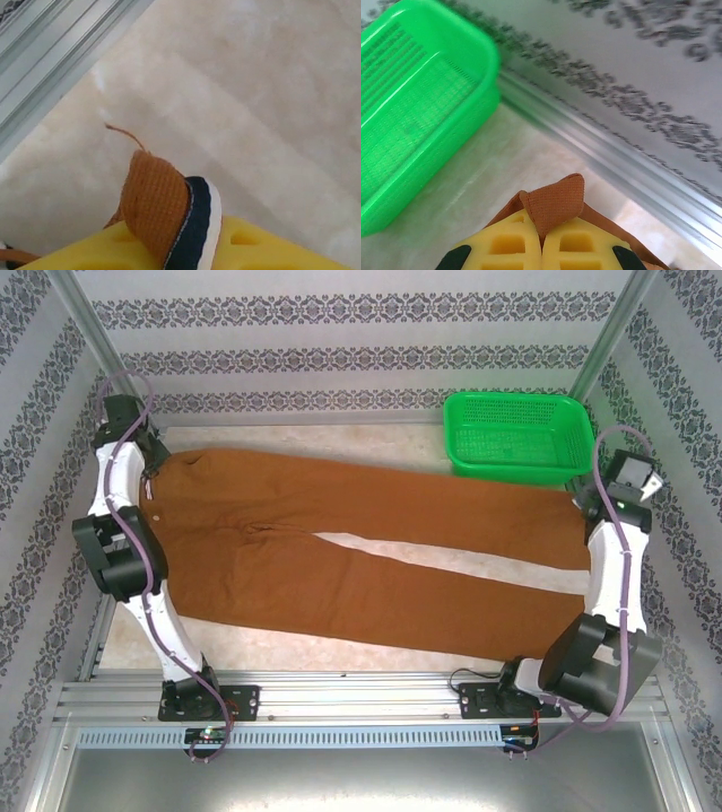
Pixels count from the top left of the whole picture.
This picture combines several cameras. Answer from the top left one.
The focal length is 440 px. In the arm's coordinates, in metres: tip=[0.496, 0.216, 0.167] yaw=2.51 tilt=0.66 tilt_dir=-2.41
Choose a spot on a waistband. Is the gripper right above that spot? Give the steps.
Waistband: at (152, 198)
Spot straight below the gripper: (187, 238)
Error right in the picture ~ -0.010 m
Error up in the picture ~ 0.010 m
Picture right, in the arm's axes = (cos(yaw), sin(yaw)) = (cos(2.51), sin(2.51)) = (-0.807, 0.590)
Picture up, in the arm's axes = (-sin(yaw), cos(yaw)) = (-0.590, -0.807)
Move = error right * picture right + error up * picture up = -0.010 * (-0.807, 0.590) + 0.010 * (-0.590, -0.807) = (0.002, -0.014) m
New position = tip + move = (0.496, 0.216) + (0.002, -0.014) = (0.498, 0.202) m
Length of the move = sqrt(0.002**2 + (-0.014)**2) = 0.014 m
Lined up (within 0.02 m)? 0.014 < 0.02, so yes
